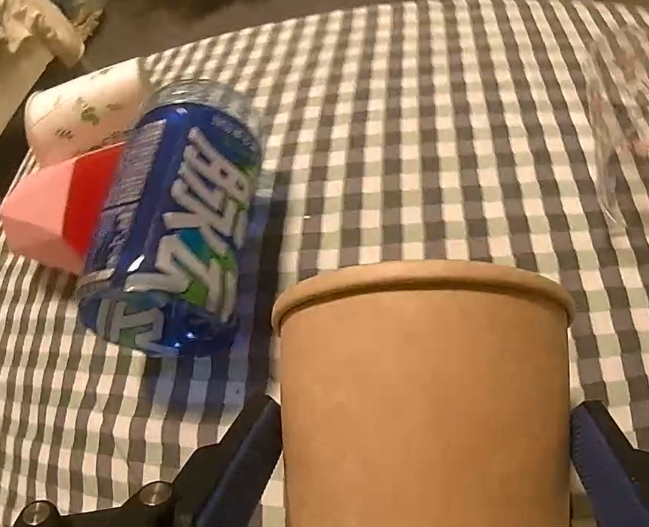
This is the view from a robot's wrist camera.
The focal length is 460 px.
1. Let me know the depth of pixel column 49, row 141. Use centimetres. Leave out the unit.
24.5
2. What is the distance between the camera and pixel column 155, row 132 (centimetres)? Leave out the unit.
17.8
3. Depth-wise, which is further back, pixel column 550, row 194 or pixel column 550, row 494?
pixel column 550, row 194
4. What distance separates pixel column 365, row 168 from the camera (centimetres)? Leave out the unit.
22.6
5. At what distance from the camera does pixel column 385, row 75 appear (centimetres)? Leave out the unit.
26.3
